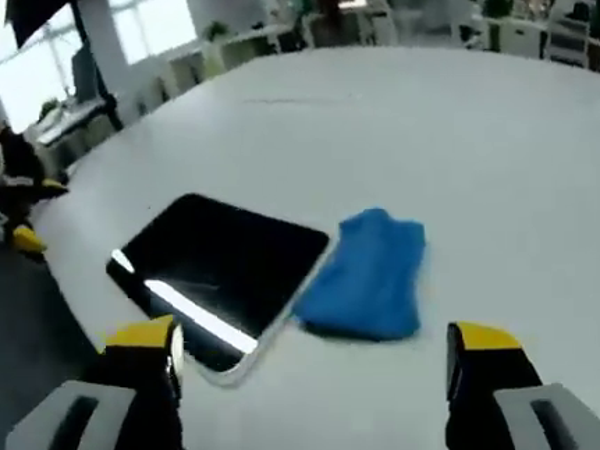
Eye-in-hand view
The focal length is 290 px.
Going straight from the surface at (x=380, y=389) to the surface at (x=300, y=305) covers three inches.
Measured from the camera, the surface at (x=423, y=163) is thirteen inches away.
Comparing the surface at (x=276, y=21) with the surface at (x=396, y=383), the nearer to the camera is the surface at (x=396, y=383).
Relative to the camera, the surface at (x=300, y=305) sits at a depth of eight inches.
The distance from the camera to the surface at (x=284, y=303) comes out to nine inches.
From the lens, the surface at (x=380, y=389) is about six inches away.
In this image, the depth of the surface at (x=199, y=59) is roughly one hundred fifty-six inches.
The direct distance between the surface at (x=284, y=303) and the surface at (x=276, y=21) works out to one hundred ninety-one inches.
